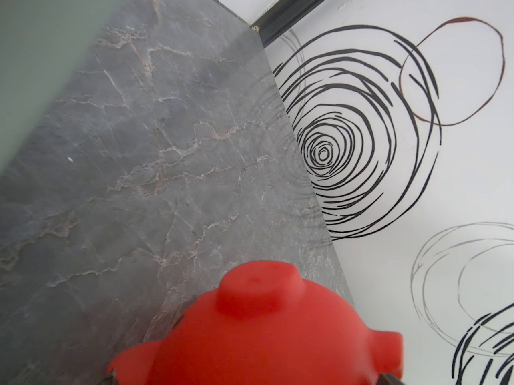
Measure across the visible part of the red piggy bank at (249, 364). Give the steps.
Real span ~ 11.2 cm
Opposite edges: (110, 364), (402, 364)
Span in pixels = 402 - 110 = 292 px
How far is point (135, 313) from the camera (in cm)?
13.9
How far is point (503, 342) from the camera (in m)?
0.404
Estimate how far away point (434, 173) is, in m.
0.398
